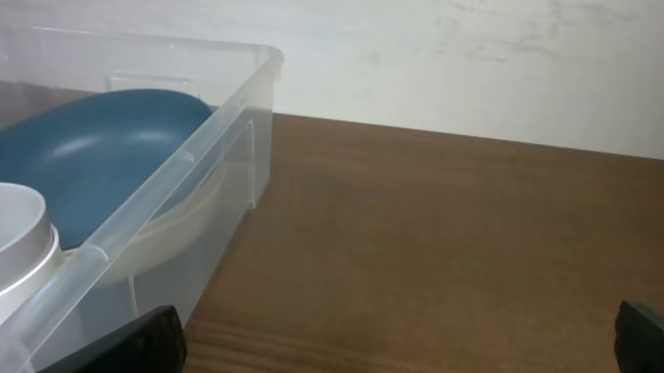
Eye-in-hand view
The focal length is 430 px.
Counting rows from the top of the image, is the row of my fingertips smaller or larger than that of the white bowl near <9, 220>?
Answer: larger
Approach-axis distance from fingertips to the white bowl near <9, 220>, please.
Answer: 9.5 cm
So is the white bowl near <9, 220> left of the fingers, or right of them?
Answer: left
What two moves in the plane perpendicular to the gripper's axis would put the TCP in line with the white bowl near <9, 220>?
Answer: left 17.5 cm and down 3.0 cm
